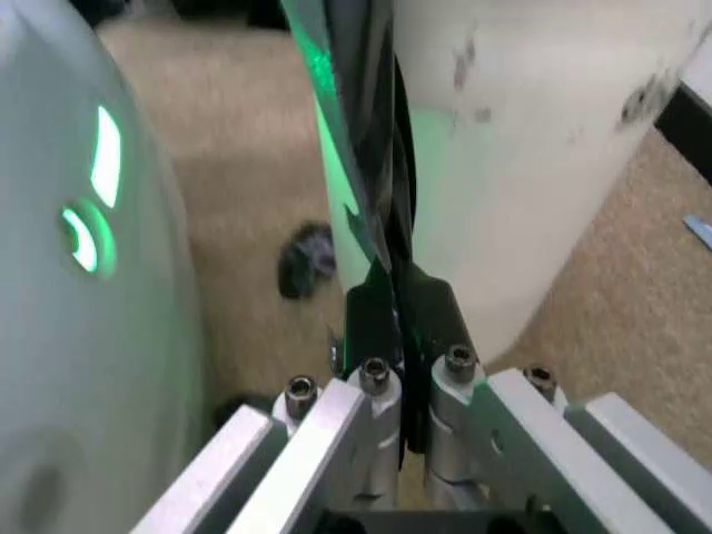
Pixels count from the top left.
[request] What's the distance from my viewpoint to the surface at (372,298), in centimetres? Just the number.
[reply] 11.8
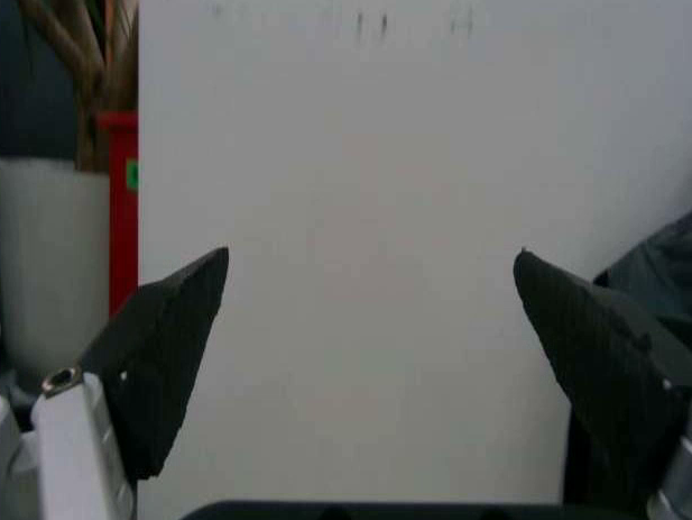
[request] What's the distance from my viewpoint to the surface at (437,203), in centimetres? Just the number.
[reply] 46.6
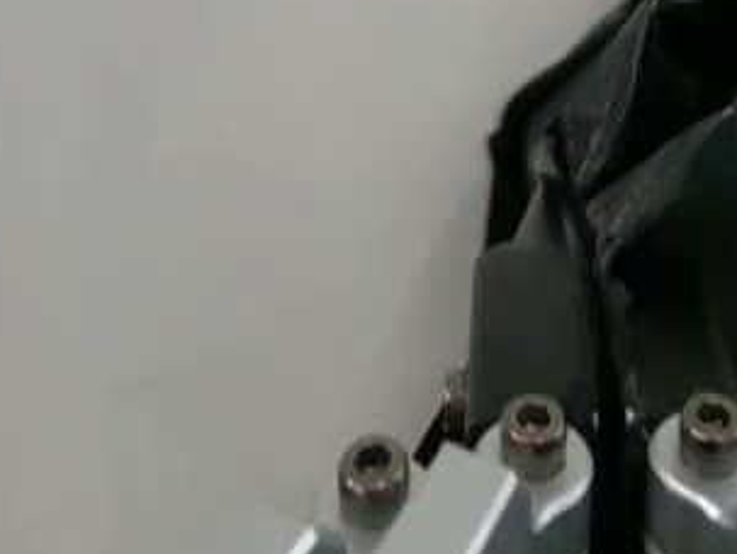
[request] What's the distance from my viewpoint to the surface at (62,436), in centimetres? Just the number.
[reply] 45.2
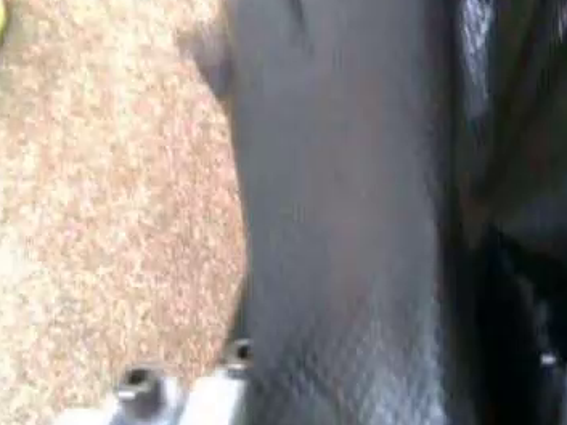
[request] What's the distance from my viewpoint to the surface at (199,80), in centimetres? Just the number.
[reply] 36.1
